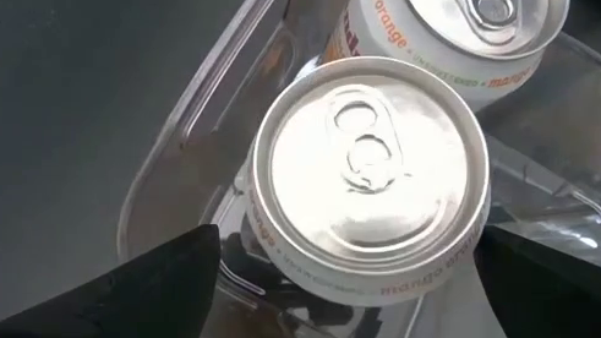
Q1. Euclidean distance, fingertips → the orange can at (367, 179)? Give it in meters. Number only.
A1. 0.022

